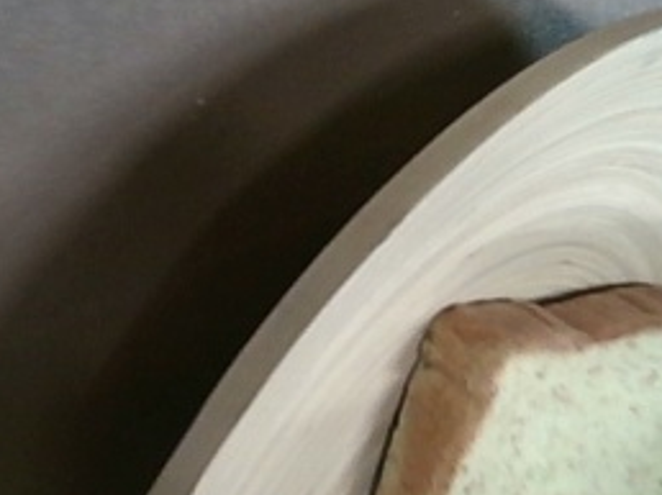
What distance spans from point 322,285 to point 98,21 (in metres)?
0.054

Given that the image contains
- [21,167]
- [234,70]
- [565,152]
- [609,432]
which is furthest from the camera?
[609,432]

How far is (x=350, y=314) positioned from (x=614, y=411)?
0.110 meters

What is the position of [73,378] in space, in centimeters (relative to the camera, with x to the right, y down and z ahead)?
(-4.6, 2.3, 17.3)

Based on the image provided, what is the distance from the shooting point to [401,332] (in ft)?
0.661

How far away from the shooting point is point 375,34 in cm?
20.2

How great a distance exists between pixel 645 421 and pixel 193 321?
0.133 metres

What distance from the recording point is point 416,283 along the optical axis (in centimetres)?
19.5

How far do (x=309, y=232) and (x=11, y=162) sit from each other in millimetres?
73

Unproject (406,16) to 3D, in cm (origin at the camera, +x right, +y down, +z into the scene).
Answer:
(1.4, -4.6, 20.7)

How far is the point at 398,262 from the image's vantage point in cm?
17.1

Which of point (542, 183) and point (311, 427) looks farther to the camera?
point (542, 183)

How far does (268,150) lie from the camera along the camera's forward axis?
19.0 centimetres

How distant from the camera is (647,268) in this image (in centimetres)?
26.8

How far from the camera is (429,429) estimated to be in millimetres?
209

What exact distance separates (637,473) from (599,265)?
0.218 ft

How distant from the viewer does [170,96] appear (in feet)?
0.554

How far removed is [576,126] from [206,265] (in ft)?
0.245

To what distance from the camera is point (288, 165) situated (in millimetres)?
196

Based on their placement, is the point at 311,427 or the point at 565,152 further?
the point at 565,152

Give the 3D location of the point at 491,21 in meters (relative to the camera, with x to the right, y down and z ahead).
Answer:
(0.034, -0.049, 0.229)

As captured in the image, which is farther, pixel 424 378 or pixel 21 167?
pixel 424 378

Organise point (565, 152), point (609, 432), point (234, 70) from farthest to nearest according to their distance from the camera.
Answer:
point (609, 432) > point (565, 152) > point (234, 70)
